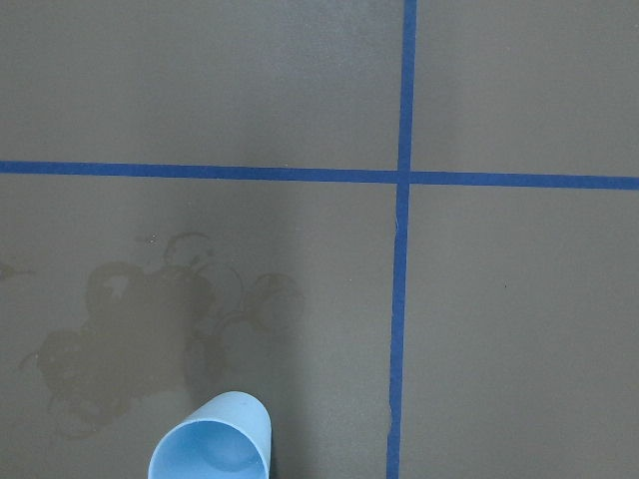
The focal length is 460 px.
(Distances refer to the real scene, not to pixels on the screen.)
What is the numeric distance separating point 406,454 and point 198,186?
0.891 ft

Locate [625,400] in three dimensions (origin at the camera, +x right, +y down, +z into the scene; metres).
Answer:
(0.241, 0.128, 0.361)

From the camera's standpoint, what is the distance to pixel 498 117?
1.179 feet

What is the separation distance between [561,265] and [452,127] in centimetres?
13.8

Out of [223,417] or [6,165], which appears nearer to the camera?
[223,417]

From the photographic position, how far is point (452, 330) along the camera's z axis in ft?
1.194

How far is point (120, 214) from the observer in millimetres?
370

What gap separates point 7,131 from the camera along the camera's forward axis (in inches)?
14.65

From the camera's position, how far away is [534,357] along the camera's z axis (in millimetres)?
362

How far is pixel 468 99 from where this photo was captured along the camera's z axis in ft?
1.181

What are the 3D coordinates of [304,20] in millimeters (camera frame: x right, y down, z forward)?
(-12, -171, 363)

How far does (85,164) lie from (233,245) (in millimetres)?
136

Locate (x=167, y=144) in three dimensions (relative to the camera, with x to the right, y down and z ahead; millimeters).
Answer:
(-122, -75, 368)

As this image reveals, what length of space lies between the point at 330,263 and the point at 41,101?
0.268 m

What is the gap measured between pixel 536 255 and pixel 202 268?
26.4 cm

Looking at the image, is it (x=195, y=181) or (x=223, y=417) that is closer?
(x=223, y=417)

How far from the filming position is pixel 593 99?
357mm

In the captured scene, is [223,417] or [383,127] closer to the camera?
[223,417]

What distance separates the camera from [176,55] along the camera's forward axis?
1.203ft

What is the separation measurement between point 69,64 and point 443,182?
31.4cm

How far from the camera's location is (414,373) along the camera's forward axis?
366 mm
